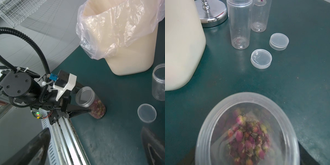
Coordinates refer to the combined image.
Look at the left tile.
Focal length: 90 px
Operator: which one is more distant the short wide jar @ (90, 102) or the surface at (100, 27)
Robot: the short wide jar @ (90, 102)
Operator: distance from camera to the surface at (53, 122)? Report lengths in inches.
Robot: around 18.5 inches
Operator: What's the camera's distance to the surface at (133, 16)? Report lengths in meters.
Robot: around 0.187 meters
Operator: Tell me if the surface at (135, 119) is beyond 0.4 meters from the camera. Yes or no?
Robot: no
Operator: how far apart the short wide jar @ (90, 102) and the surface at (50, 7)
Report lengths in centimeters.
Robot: around 60.8 centimeters
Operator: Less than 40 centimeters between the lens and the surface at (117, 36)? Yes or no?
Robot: yes
